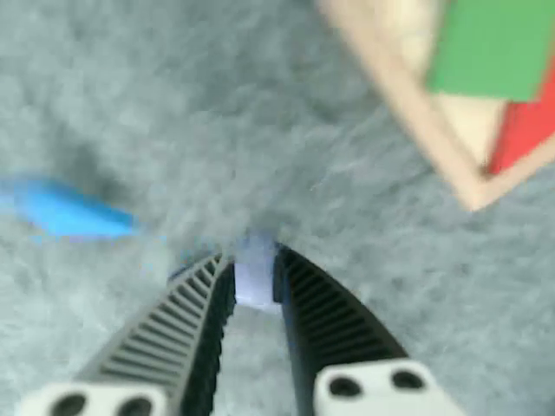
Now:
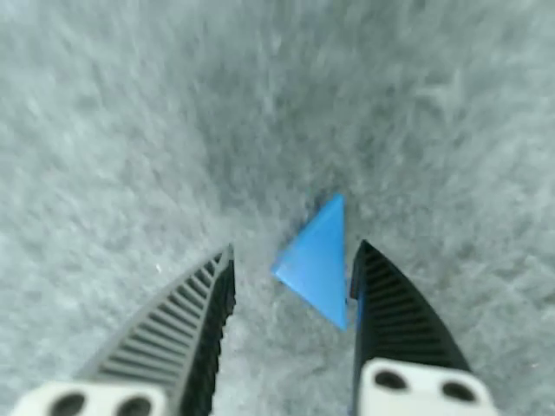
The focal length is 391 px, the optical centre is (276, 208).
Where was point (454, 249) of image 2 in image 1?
[184, 109]
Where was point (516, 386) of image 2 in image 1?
[312, 211]
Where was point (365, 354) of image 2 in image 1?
on the gripper
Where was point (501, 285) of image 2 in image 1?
[243, 126]
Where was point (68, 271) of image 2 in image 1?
out of view
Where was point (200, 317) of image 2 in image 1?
on the gripper
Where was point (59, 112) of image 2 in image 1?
out of view
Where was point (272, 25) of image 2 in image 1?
out of view
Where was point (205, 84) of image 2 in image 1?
out of view
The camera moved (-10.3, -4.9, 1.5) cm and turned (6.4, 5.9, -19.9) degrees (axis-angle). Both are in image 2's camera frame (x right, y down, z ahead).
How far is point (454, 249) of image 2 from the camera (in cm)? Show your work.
In image 1: (184, 109)
Lens distortion: small
With the camera's turn undone = (184, 109) rotated by (-6.4, -5.9, 19.9) degrees = (176, 120)
Disparity in x = 176 − 454 = -278 px
Pixels from centre = 176 − 276 = -100 px
Depth = (focal length × move right − pixels from centre × move ahead) / disparity = (391 × (-10.3) − (-100) × 1.5) / (-278) = (-4027.3 − (-150)) / (-278) = -3877.3 / (-278) = 13.9 cm
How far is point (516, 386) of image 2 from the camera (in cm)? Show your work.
In image 1: (312, 211)
Lens distortion: small
With the camera's turn undone = (312, 211) rotated by (-6.4, -5.9, 19.9) degrees = (262, 259)
Disparity in x = 262 − 516 = -254 px
Pixels from centre = 262 − 276 = -14 px
Depth = (focal length × move right − pixels from centre × move ahead) / disparity = (391 × (-10.3) − (-14) × 1.5) / (-254) = (-4027.3 − (-21)) / (-254) = -4006.3 / (-254) = 15.8 cm
